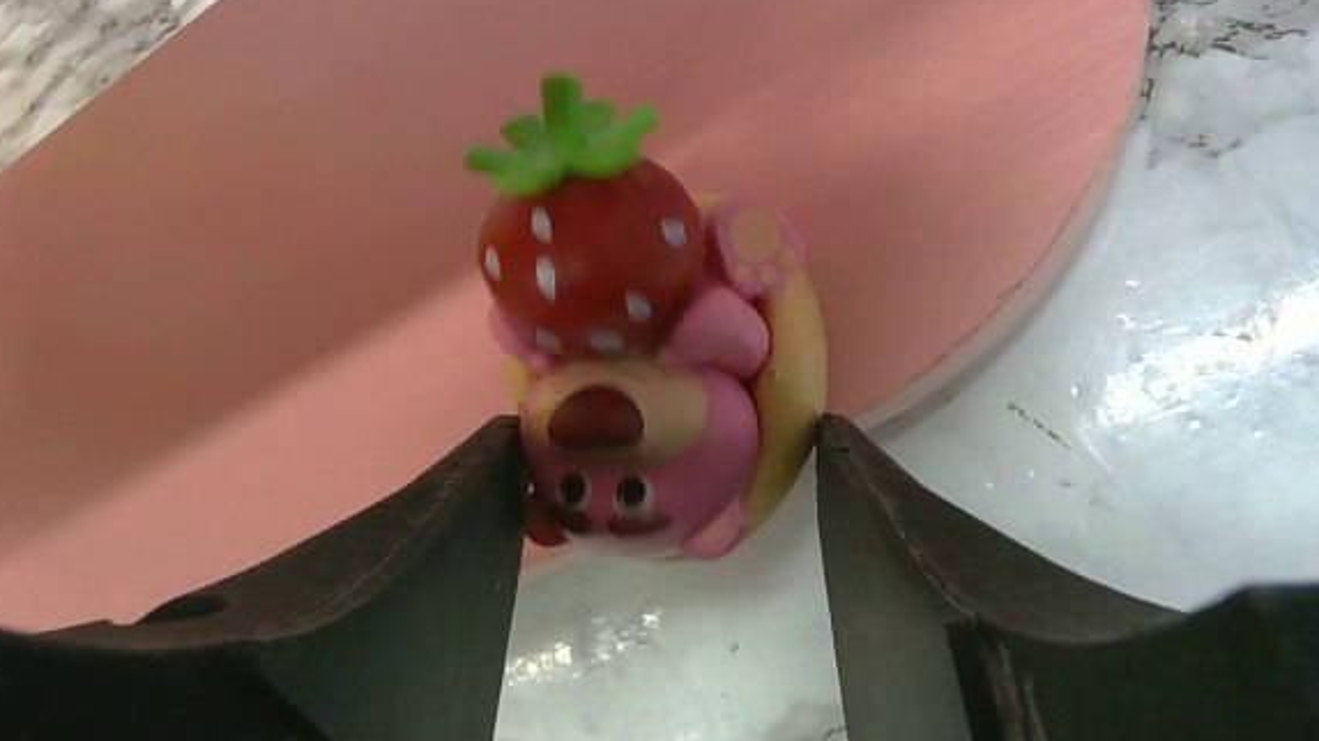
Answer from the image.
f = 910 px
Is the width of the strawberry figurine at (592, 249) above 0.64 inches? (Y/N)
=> Y
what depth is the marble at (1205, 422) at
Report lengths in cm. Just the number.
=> 15.9
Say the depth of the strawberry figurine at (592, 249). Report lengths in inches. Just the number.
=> 4.6
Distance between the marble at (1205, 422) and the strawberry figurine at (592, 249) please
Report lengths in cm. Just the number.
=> 11.5
